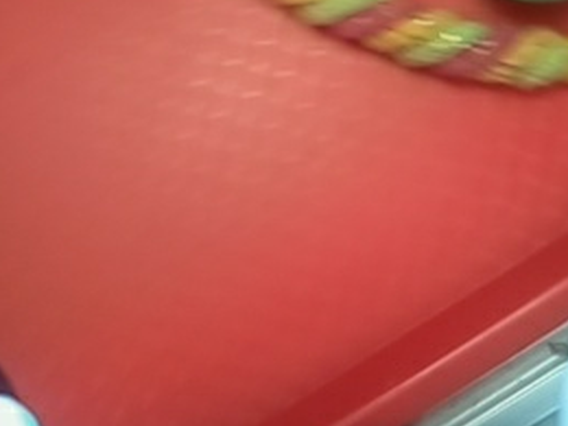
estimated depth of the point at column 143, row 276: 8.8 inches
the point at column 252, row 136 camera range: 8.7 inches
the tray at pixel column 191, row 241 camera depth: 8.7 inches
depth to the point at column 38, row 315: 8.9 inches
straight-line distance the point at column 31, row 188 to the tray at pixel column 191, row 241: 2.1 inches
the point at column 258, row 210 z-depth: 8.7 inches
